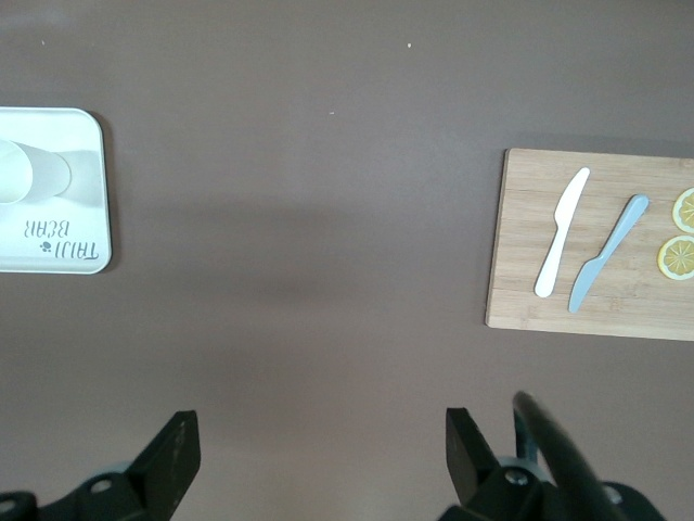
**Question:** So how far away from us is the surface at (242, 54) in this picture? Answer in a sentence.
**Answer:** The distance between the camera and the surface at (242, 54) comes out to 21.0 inches.

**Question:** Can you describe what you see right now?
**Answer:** I see a grey surface with a white cup on a white tray at the left, a wooden board with knives and lemon slices at the right, and black gripper parts along the bottom.

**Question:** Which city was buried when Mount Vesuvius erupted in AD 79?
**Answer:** Pompeii was buried by the eruption, along with nearby towns such as Herculaneum.

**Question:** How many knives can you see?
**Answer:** Two knives.

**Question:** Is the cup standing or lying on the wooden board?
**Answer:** No, the cup is on the white tray at the left.

